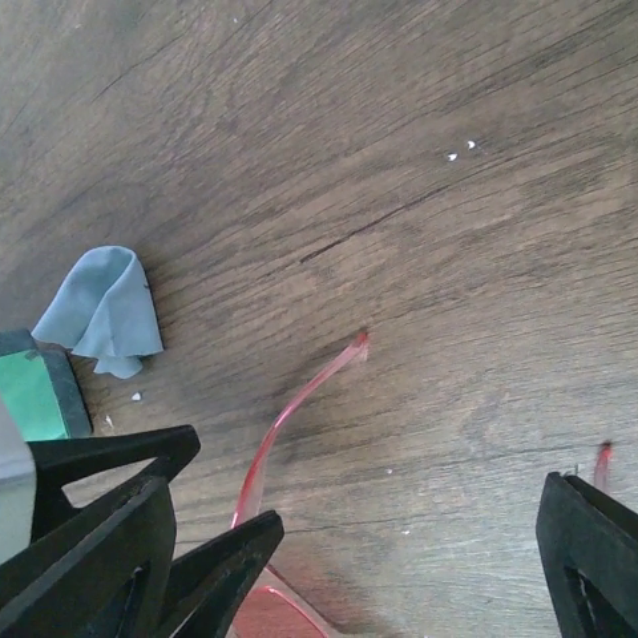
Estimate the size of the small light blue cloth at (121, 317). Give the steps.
Real size ≈ 6.2 cm
Endpoints: (63, 282), (161, 342)
Size in the image = sqrt((161 - 63)^2 + (342 - 282)^2) = 115 px
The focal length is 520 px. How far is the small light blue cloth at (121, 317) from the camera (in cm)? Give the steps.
Distance from the camera = focal length * real size / size in the image = 520 * 6.2 / 115 = 28.0 cm
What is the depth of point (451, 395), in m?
0.207
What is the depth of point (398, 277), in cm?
21.3
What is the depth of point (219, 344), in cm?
27.3
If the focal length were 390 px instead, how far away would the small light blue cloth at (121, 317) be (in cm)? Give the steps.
Distance from the camera = focal length * real size / size in the image = 390 * 6.2 / 115 = 21.0 cm
